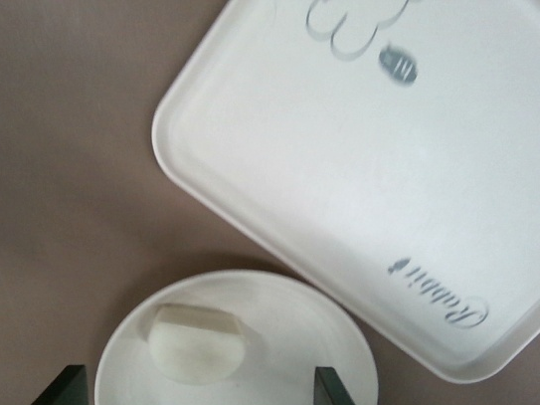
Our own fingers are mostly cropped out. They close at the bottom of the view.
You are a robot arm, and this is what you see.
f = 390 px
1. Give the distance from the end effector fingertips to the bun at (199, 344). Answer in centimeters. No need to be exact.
10
